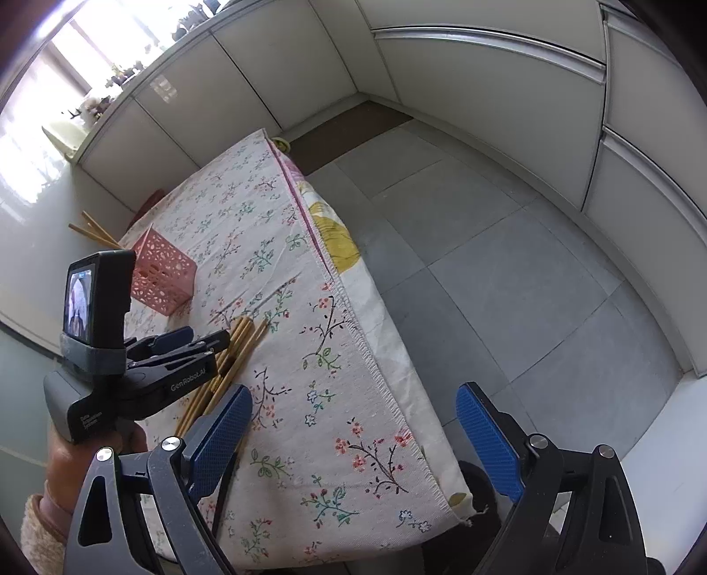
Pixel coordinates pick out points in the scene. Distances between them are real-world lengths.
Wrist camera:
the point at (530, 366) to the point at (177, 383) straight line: 51.3 cm.
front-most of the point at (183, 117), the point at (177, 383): The point at (177, 383).
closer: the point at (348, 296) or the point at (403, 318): The point at (348, 296).
